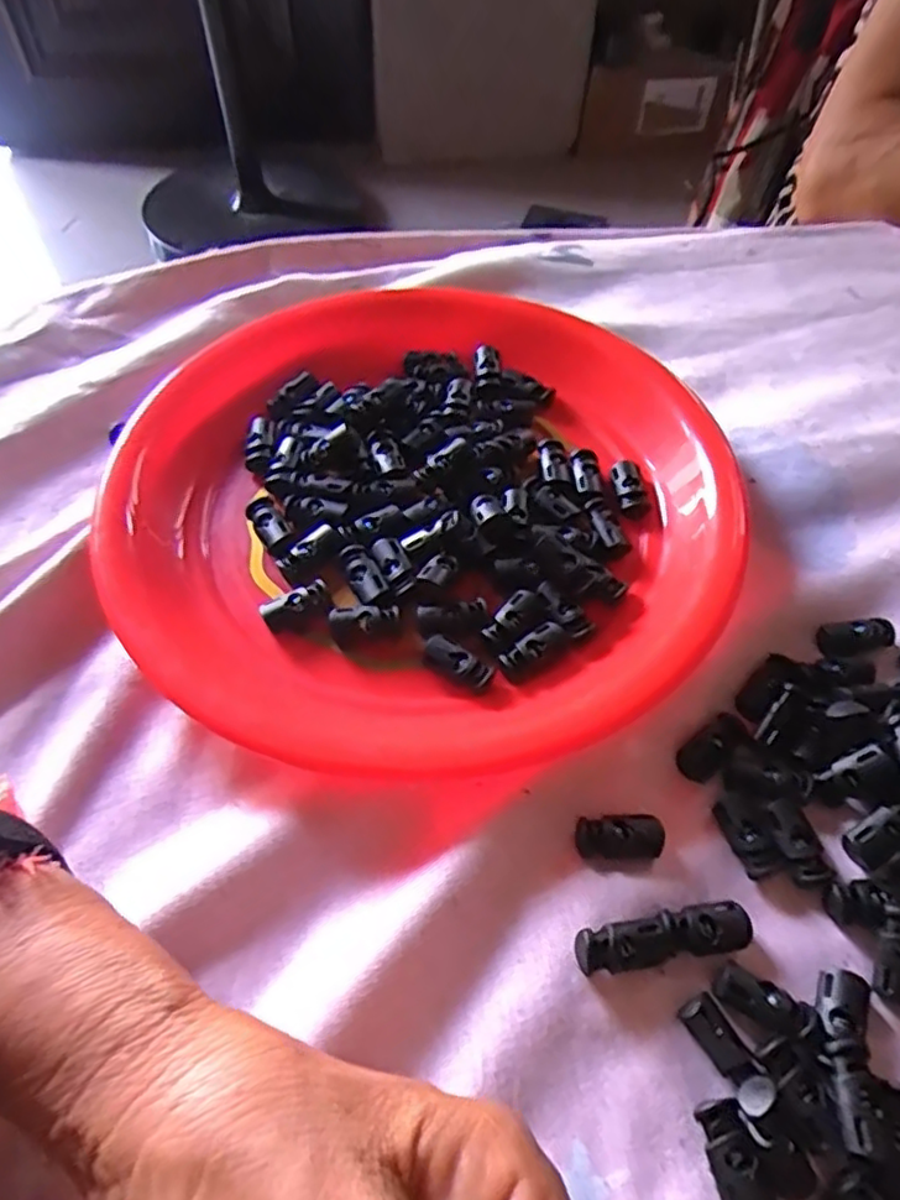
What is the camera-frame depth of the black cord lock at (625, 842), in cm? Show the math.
Edges: (573, 837), (666, 837)
Real span across the view ≈ 3.0 cm
Span in the image = 666 - 573 = 93 px
Focal length ≈ 740 px
Distance = focal length · real span / span in the image = 740 · 3.0 / 93 = 23.9 cm
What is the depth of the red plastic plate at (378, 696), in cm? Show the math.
Edges: (89, 532), (748, 532)
Real span across the view ≈ 28.4 cm
Span in the image = 748 - 89 = 659 px
Distance = focal length · real span / span in the image = 740 · 28.4 / 659 = 31.9 cm
